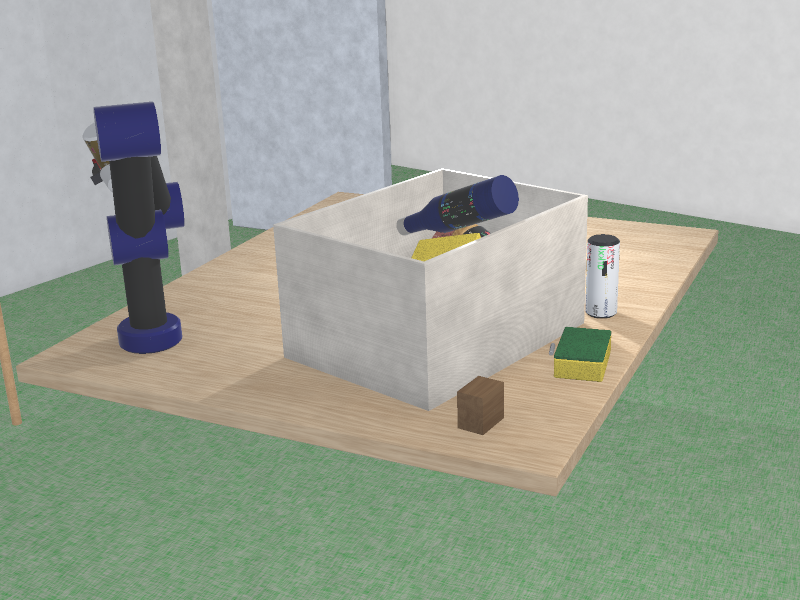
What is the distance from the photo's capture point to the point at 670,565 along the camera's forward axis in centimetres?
242.5

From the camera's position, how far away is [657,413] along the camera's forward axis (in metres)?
3.098

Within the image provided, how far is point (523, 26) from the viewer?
5074 millimetres

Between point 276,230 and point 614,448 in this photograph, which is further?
point 614,448

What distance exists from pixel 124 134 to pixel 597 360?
0.754 m

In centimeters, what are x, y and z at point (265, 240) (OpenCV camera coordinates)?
(-28.2, -12.5, 227.0)

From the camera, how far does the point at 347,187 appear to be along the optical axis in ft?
15.027

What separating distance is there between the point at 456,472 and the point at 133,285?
0.636m

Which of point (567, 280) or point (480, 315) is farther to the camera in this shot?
point (567, 280)

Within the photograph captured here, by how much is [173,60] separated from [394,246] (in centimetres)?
163.9

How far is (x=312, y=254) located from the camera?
1591 mm

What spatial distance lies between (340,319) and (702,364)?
81.95 inches

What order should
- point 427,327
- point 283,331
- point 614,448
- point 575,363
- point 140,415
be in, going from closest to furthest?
point 427,327, point 575,363, point 283,331, point 614,448, point 140,415

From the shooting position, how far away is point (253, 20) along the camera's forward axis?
4.499 metres

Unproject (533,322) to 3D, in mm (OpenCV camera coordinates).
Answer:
(207, 35, 1680)

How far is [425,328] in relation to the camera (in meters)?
1.479

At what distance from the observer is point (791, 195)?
450.6 centimetres
